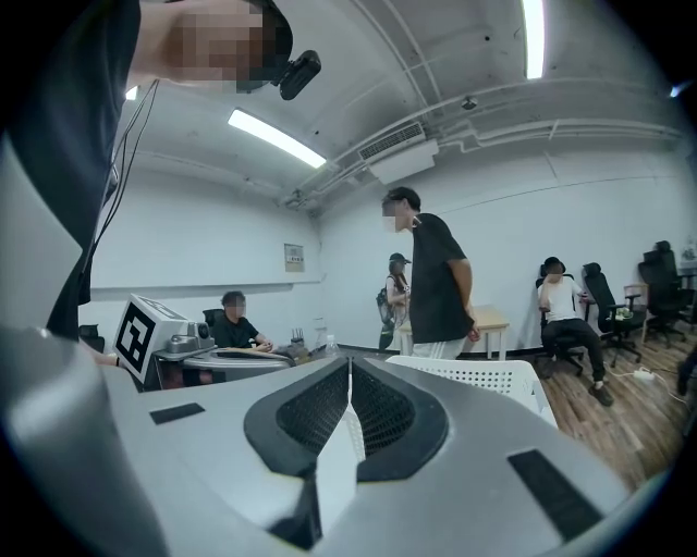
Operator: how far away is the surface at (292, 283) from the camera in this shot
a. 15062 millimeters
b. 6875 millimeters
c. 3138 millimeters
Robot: c. 3138 millimeters
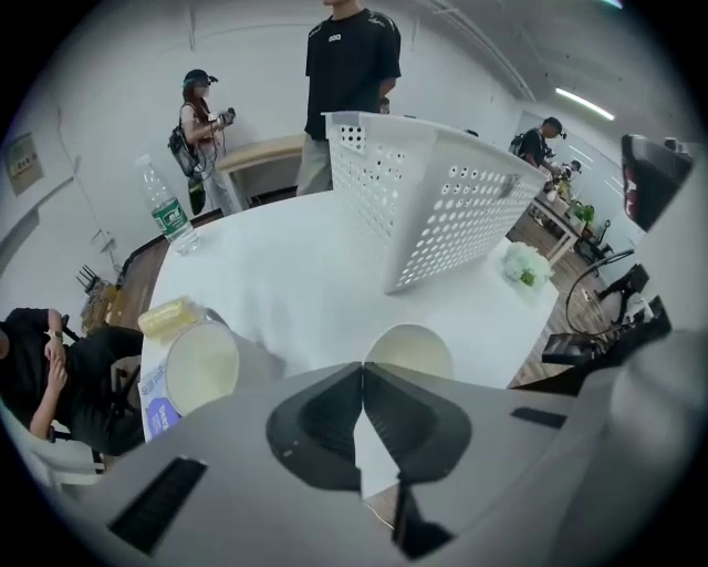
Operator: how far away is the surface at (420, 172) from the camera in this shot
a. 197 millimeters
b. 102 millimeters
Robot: b. 102 millimeters
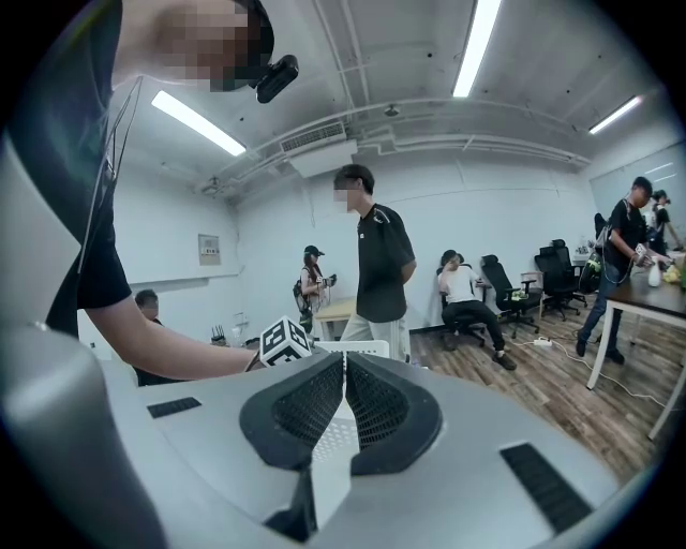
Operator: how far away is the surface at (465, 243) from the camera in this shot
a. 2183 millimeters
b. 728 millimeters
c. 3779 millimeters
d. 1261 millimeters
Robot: a. 2183 millimeters
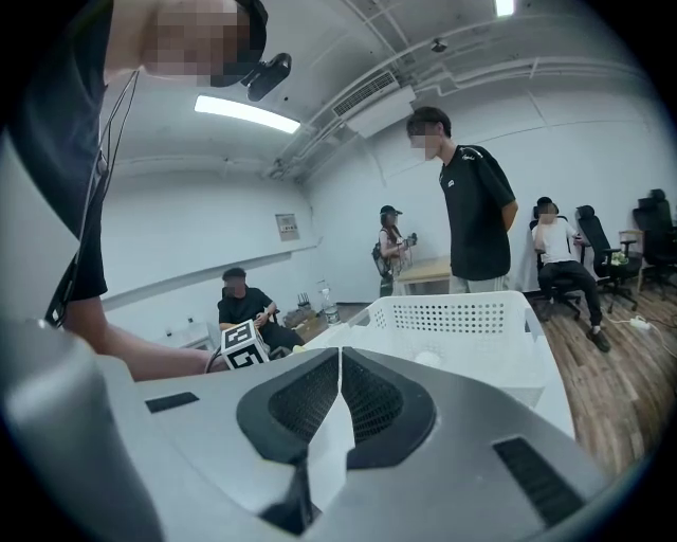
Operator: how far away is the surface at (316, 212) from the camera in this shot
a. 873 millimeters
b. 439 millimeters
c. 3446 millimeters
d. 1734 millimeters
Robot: c. 3446 millimeters
